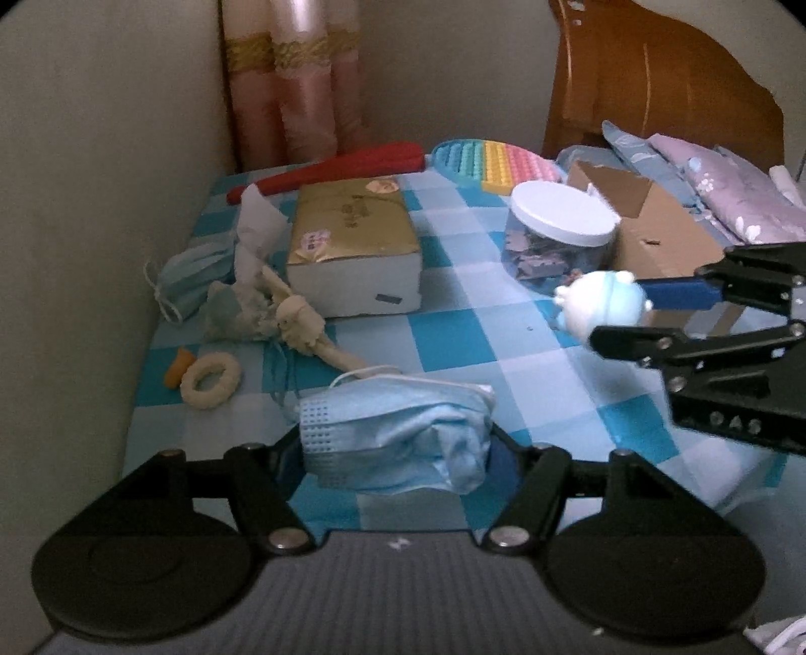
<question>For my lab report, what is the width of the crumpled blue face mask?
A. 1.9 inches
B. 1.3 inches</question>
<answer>A. 1.9 inches</answer>
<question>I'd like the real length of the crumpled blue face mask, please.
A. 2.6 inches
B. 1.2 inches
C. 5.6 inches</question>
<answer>A. 2.6 inches</answer>
